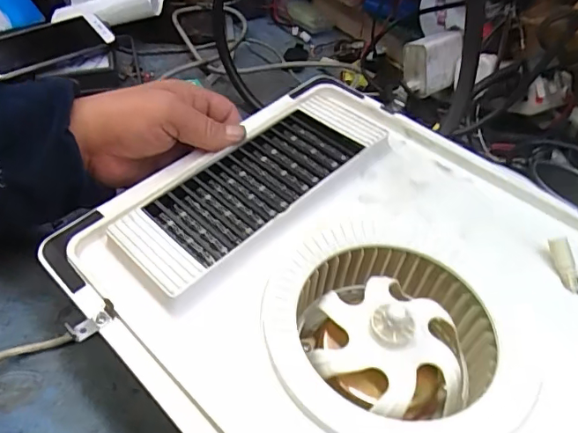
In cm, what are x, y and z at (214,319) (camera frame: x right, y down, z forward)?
(-4.5, 6.1, 29.9)

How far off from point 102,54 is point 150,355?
40.4cm

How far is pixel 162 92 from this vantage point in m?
0.355

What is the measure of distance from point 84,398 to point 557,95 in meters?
0.503

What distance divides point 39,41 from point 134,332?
1.464ft

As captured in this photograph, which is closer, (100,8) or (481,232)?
(481,232)

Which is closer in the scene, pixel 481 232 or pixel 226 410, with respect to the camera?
pixel 226 410

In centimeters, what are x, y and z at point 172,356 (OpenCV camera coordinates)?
(-6.6, 7.8, 27.8)

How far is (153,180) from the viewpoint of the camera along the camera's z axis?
0.371 meters

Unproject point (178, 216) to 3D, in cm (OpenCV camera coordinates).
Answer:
(-7.7, 0.0, 34.4)

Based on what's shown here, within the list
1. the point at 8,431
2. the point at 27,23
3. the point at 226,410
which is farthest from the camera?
the point at 27,23

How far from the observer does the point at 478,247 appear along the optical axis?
1.146ft

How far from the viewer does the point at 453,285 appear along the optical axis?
35.0cm

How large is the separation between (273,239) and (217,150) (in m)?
0.096

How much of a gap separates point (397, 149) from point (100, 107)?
239 mm

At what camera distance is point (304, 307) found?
0.370m

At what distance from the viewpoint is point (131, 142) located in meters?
0.352

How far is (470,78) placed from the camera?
0.386 metres

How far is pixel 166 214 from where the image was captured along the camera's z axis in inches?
13.45

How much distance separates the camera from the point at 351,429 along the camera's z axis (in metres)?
0.259

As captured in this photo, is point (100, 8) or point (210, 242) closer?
point (210, 242)

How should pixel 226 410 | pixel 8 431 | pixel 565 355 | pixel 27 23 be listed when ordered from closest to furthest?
pixel 226 410, pixel 565 355, pixel 8 431, pixel 27 23

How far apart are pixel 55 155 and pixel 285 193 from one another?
0.164 m
